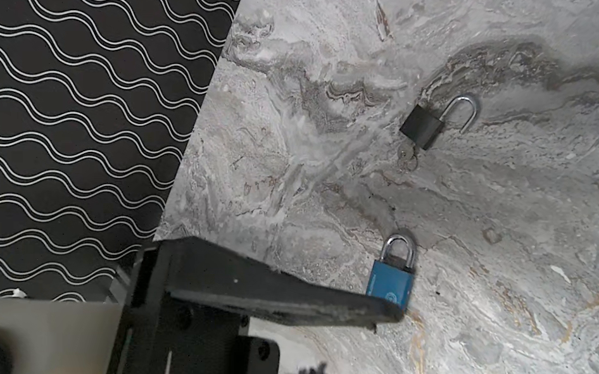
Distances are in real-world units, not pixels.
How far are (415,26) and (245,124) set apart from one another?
0.251 metres

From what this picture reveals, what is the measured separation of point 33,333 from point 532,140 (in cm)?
33.2

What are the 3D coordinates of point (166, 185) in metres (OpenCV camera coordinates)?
(-0.224, -0.006, 0.725)

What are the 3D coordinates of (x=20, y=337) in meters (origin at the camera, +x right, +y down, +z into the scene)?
(-0.076, 0.038, 0.120)

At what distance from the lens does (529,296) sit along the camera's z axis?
306 mm

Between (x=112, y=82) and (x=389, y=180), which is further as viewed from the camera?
(x=112, y=82)

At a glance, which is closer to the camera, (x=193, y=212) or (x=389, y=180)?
(x=389, y=180)

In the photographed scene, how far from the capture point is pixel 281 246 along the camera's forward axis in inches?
18.80

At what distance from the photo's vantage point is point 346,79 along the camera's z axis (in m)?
0.466

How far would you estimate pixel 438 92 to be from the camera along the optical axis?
0.386m

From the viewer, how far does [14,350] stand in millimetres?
119

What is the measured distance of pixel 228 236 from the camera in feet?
1.776

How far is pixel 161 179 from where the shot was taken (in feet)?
2.346

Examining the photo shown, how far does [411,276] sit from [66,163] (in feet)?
1.654

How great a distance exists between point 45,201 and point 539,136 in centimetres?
61.3

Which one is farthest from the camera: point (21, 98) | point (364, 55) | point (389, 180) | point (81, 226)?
point (81, 226)

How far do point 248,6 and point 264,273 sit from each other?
0.566m

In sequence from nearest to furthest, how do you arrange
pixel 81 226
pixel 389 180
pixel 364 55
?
pixel 389 180 → pixel 364 55 → pixel 81 226

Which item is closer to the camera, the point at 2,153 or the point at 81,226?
the point at 2,153

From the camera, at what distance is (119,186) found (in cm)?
67.0

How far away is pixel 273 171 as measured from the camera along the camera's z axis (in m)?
0.512

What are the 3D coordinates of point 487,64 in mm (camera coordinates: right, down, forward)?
(163, -101, 360)

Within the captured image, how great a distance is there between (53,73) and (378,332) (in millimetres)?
515
